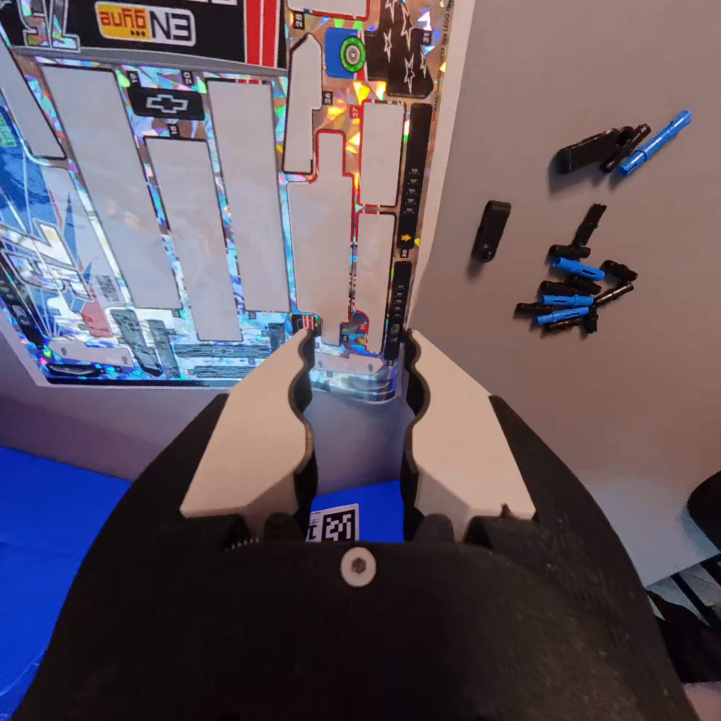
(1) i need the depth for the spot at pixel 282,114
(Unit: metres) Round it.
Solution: approximately 0.11 metres
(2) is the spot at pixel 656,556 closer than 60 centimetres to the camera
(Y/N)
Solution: Y
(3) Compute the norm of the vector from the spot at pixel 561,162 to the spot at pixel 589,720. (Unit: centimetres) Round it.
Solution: approximately 15 centimetres
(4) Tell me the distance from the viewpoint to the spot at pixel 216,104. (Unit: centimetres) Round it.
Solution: approximately 11 centimetres
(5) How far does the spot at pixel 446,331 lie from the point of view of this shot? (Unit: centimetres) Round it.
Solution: approximately 16 centimetres
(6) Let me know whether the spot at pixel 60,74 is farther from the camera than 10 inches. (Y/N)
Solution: N
